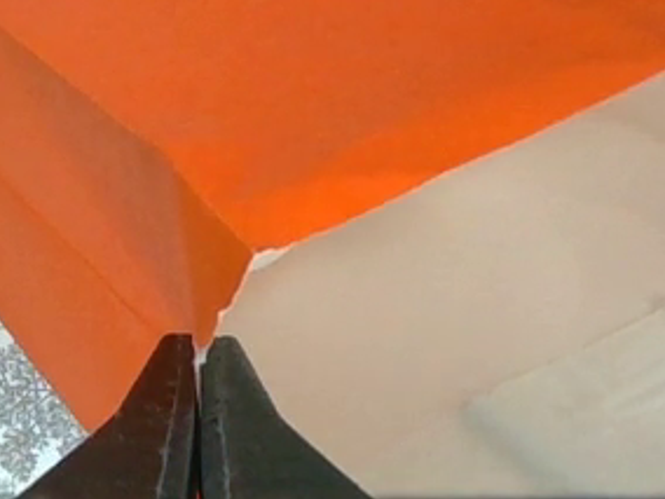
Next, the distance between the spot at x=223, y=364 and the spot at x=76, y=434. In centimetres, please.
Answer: 30.6
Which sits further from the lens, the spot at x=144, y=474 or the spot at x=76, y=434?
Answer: spot at x=76, y=434
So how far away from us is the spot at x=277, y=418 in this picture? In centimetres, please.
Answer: 10.7
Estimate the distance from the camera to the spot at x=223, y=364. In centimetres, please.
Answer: 12.6
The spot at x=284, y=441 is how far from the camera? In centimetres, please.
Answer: 10.0
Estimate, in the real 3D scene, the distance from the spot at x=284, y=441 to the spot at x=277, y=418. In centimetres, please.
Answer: 0.7
